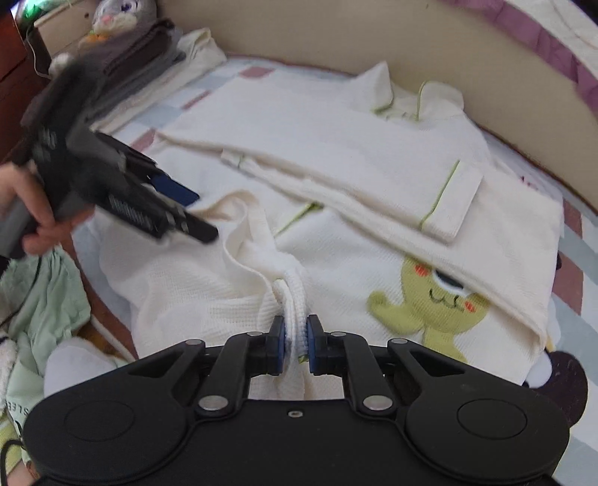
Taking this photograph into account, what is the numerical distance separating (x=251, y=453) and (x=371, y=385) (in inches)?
1.36

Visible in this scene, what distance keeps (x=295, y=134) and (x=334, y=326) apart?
22.3 centimetres

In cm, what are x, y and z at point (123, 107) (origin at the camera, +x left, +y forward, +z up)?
(32.4, 39.8, 28.6)

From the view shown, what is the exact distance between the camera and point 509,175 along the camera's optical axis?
260mm

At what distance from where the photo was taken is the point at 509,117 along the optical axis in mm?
298

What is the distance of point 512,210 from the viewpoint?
232 millimetres

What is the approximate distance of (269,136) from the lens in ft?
0.99

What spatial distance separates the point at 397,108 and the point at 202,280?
0.34 m

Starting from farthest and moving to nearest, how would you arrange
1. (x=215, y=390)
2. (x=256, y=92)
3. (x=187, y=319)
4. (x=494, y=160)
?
1. (x=256, y=92)
2. (x=494, y=160)
3. (x=187, y=319)
4. (x=215, y=390)

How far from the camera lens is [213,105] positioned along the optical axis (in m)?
0.37

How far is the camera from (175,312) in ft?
0.54

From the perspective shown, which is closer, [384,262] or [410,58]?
[384,262]

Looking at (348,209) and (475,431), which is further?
(348,209)

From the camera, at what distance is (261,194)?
0.849 feet

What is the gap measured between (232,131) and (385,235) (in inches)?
8.87

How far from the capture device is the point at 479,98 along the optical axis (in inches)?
12.45

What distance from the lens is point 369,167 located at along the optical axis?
0.870 feet

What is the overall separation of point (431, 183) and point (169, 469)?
29.4 centimetres

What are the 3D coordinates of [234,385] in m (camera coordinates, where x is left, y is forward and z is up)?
(0.015, 0.063, -0.032)

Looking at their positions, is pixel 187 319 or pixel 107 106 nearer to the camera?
pixel 187 319

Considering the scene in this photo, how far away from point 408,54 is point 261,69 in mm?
281

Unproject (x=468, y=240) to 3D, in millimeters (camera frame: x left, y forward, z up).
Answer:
(-159, 216, 15)

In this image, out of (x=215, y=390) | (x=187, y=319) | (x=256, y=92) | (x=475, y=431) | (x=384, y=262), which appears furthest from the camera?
(x=256, y=92)
